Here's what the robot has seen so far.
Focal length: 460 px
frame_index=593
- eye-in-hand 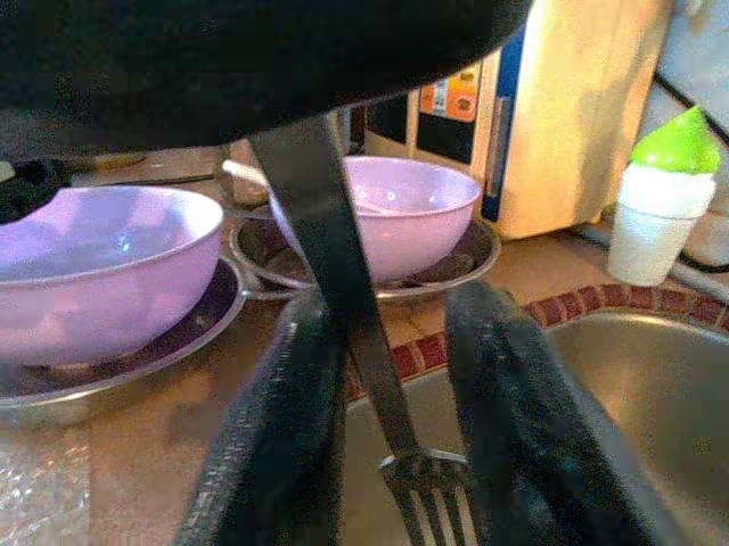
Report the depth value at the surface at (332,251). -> 7.0 centimeters.
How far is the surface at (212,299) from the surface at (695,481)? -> 33.5 centimeters.
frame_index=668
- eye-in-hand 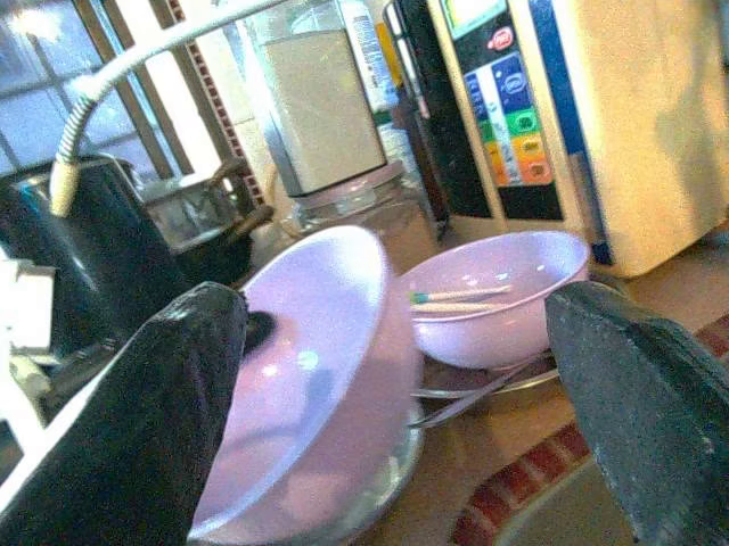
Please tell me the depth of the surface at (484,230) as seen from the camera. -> 45.7 centimeters.
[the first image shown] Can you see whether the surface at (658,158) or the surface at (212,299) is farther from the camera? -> The surface at (658,158).
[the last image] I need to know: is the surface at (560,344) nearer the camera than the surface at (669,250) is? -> Yes.
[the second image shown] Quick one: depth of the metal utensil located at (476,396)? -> 25.3 centimeters.
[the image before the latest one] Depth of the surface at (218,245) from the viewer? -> 22.3 centimeters.
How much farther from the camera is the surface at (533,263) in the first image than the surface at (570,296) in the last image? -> 25.4 centimeters.
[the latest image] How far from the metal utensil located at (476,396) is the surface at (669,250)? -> 19.7 centimeters.
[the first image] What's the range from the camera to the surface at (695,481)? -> 30.8 centimeters.
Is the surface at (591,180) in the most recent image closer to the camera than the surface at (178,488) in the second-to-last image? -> No.
